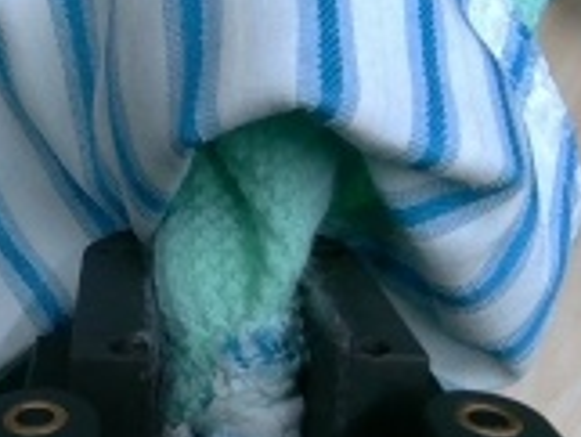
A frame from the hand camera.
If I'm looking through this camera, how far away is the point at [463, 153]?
About 8.1 cm.
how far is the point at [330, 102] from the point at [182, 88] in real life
About 1.4 cm.
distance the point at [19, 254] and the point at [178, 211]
About 2.0 cm.
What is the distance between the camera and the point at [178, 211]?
About 8.8 cm.
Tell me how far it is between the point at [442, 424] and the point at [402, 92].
About 3.1 cm.
